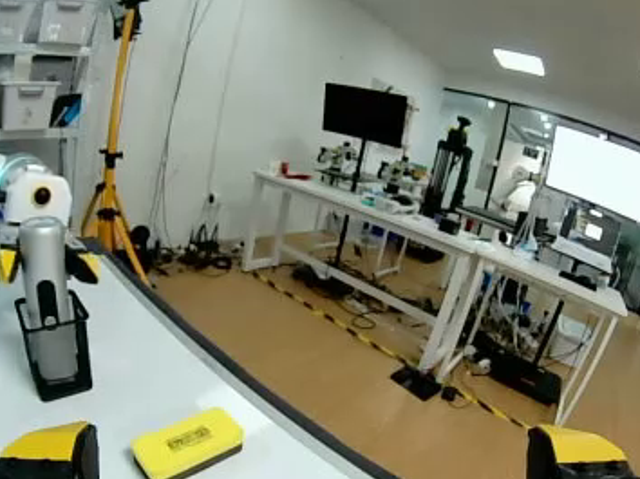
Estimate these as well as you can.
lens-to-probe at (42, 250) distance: 0.29 meters
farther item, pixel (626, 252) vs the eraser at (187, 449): pixel (626, 252)
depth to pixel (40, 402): 0.31 meters
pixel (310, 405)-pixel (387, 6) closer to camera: pixel (310, 405)
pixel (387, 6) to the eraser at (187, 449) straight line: 4.25 meters
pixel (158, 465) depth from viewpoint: 0.27 meters
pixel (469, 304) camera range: 1.83 meters
